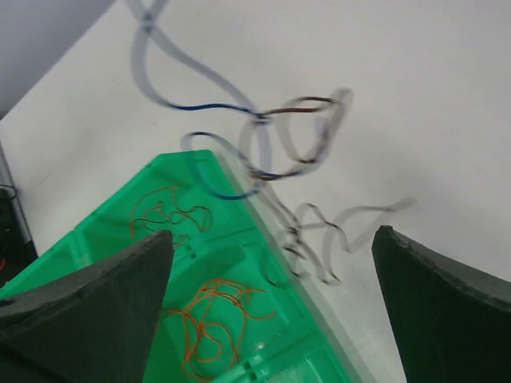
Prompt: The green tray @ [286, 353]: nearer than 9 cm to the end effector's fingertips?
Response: Nope.

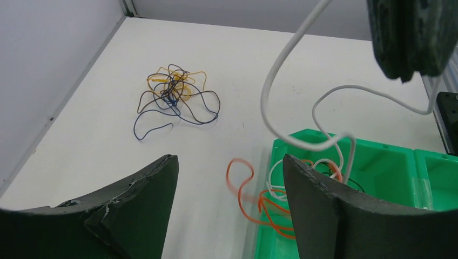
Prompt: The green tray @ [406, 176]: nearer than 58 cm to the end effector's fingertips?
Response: Yep.

